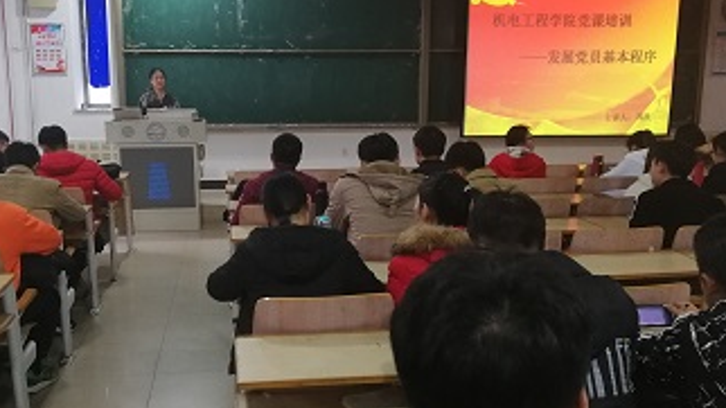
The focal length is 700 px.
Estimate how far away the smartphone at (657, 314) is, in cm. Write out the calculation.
Edge pixels: (638, 316), (673, 316)
Actual span across the view ~ 12.1 cm
Span in pixels = 673 - 638 = 35 px
Depth = focal length * actual span / span in pixels = 700 * 12.1 / 35 = 242.0 cm
